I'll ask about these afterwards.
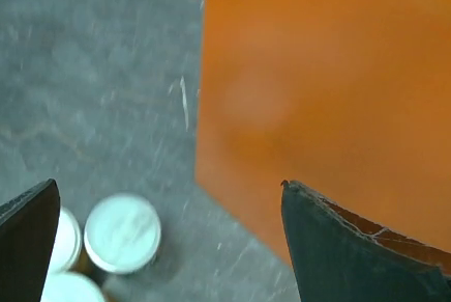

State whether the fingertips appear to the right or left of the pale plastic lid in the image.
right
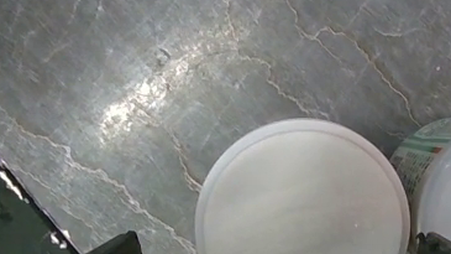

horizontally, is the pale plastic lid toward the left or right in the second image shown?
right
